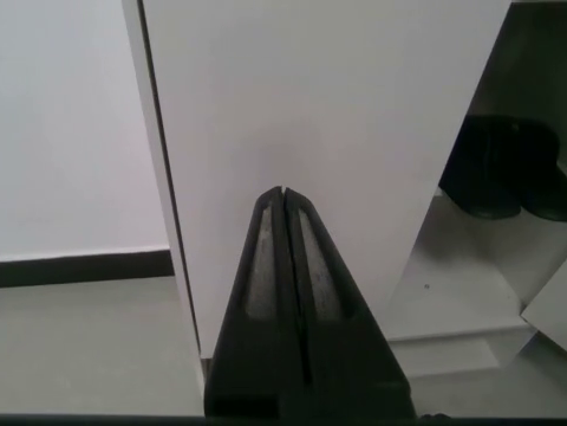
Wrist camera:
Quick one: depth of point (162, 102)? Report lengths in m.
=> Estimated at 0.240 metres.
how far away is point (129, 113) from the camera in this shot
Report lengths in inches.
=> 20.4 inches or so.
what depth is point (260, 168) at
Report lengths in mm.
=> Around 292 millimetres.
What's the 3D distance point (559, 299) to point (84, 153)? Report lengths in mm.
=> Just about 661 millimetres.
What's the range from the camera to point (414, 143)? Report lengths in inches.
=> It's about 12.1 inches away.
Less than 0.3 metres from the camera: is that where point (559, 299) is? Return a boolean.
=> false
